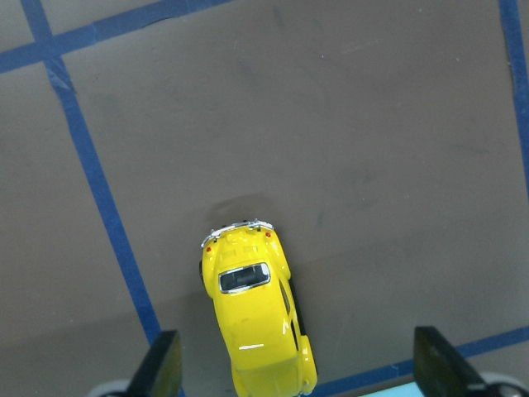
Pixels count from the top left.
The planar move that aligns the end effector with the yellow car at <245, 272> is 23 millimeters to the left and 16 millimeters up.
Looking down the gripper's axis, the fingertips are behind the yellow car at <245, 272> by 37 millimeters.
